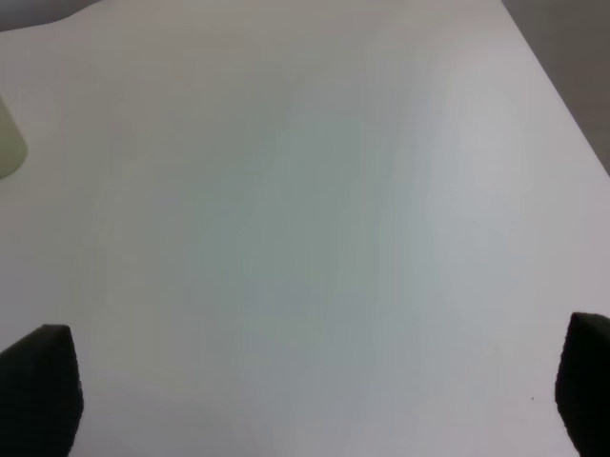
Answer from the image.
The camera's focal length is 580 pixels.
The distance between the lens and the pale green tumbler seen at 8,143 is 47.1 cm.
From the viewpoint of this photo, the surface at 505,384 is 37.9 cm away.
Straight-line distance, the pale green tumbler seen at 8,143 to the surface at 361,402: 34.4 cm.
